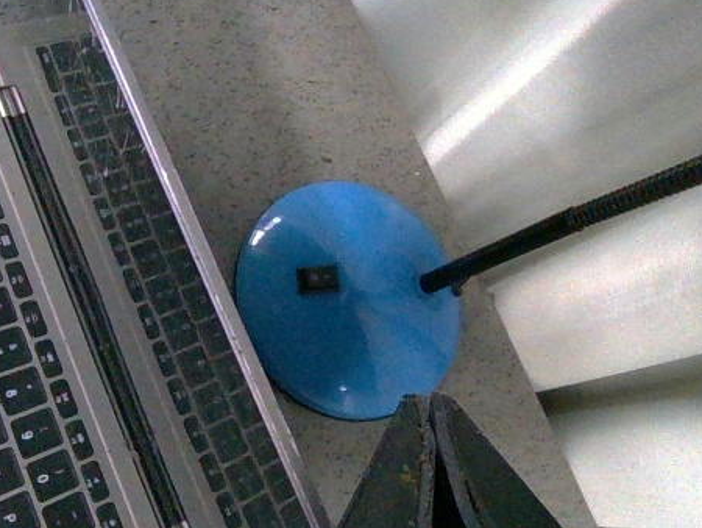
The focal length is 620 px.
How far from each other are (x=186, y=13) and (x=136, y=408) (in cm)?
23.9

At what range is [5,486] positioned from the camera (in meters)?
0.249

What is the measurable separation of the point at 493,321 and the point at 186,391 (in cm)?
20.7

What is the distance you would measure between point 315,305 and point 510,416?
0.153 meters

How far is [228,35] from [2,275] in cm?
20.2

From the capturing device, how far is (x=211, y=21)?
0.388m

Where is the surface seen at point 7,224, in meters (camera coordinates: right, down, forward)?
(-0.157, -0.018, 0.285)

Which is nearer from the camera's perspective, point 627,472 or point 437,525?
point 437,525

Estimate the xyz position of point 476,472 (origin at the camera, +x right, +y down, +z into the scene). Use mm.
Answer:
(16, 26, 78)

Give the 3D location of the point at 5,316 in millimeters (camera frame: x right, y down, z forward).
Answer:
(-150, 23, 271)

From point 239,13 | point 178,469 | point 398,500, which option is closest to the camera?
point 398,500

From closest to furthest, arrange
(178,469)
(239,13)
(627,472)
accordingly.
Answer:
(178,469)
(627,472)
(239,13)

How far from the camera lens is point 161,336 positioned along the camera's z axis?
11.90 inches

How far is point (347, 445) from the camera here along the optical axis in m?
0.330

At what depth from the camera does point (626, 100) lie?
0.313 metres

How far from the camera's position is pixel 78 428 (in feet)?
0.879

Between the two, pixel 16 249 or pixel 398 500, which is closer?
pixel 398 500

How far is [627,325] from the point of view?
33.2 cm

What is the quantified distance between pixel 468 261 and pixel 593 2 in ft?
0.453

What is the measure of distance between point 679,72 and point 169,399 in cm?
28.6

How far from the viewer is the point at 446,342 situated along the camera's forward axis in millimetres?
365

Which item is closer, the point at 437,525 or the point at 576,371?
the point at 437,525

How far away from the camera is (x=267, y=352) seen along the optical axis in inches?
12.47
